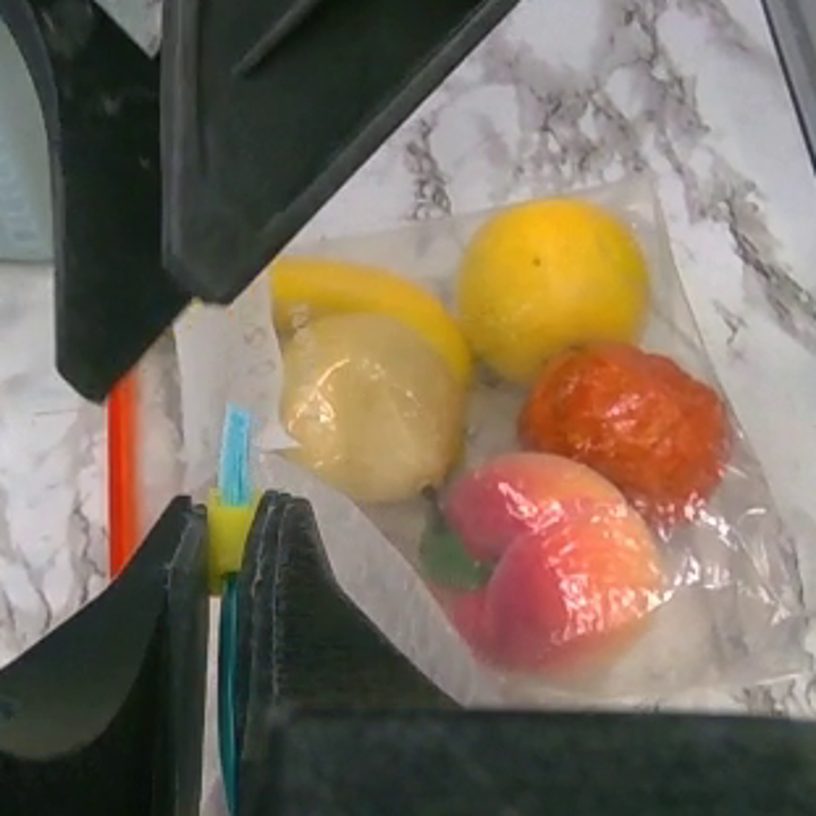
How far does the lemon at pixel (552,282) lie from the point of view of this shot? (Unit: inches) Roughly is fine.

Maybe 16 in.

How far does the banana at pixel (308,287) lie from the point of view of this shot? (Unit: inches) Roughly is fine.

Maybe 18 in.

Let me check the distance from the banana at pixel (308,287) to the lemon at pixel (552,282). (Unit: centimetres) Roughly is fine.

Estimated: 11 cm.

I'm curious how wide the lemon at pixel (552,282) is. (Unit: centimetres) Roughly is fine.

The lemon at pixel (552,282): about 8 cm.

